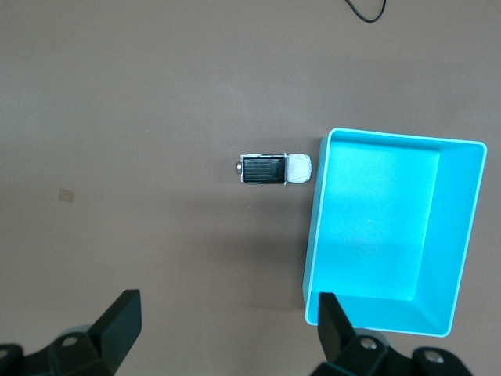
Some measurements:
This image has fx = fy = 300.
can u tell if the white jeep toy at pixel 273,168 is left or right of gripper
Right.
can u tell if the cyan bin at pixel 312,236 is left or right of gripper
Right.
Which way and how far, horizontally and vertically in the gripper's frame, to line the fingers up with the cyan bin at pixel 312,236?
Right by 11.5 cm / down by 5.8 cm.
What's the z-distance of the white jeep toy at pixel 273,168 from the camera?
52.1 cm.
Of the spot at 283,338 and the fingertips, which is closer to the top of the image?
The fingertips.
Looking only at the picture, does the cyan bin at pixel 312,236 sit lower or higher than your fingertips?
Higher.
